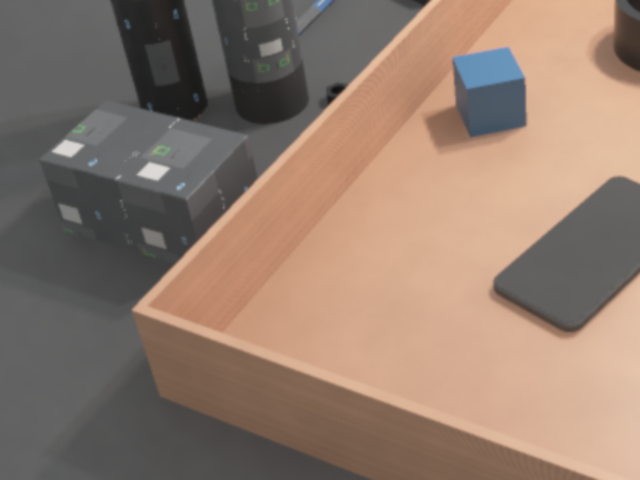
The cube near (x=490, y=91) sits 87.3 cm from the camera.
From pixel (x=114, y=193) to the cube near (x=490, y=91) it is 28.0 cm.
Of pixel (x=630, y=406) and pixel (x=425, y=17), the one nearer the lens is pixel (x=630, y=406).
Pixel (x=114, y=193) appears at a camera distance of 82.0 cm.
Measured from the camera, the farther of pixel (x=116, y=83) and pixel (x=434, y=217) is pixel (x=116, y=83).
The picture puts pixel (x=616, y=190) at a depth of 81.8 cm.
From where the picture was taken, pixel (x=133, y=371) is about 76.9 cm away.
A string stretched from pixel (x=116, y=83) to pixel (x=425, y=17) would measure 28.1 cm.
